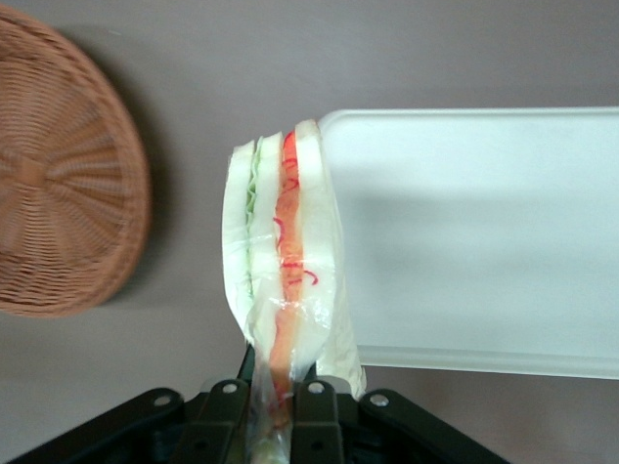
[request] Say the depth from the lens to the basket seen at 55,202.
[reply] Approx. 0.399 metres.
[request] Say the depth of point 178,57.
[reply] Approx. 0.355 metres.
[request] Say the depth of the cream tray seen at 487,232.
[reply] Approx. 0.364 metres.
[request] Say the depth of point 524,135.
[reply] Approx. 0.336 metres.
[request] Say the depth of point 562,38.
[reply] Approx. 0.313 metres.
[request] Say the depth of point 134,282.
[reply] Approx. 0.428 metres.
